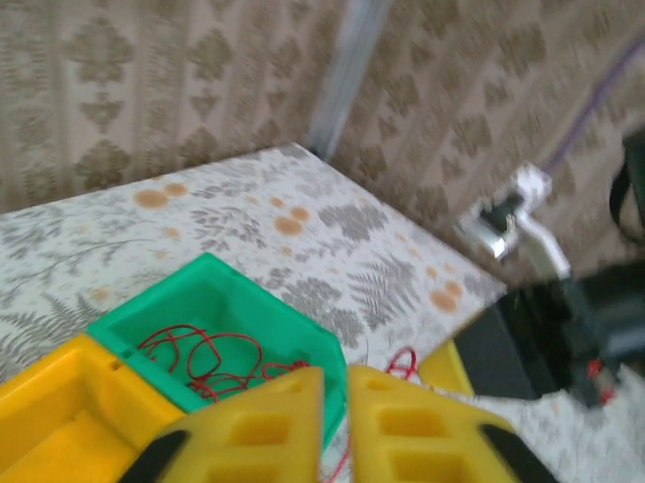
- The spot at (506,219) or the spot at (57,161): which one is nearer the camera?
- the spot at (506,219)
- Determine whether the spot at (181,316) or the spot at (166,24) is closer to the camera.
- the spot at (181,316)
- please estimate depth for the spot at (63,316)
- 13.5 inches
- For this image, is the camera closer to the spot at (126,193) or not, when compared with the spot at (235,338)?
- nope
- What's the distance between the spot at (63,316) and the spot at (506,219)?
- 14.4 inches
